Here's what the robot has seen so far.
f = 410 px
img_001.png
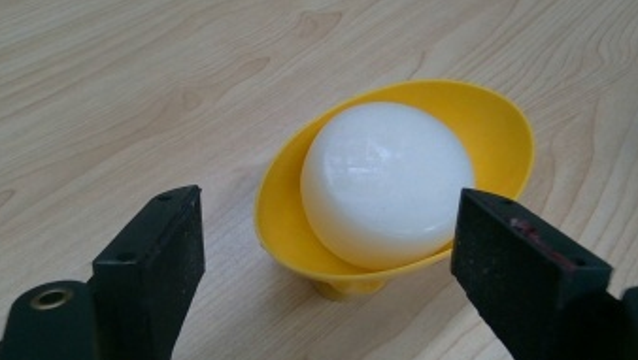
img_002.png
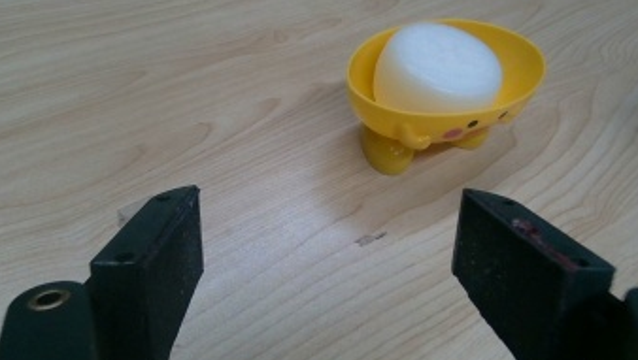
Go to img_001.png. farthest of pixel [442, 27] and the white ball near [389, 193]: Pixel [442, 27]
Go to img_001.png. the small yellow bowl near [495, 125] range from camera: 19.0 centimetres
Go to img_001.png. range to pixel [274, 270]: 19.4 centimetres
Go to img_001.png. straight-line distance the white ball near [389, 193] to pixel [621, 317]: 8.6 centimetres
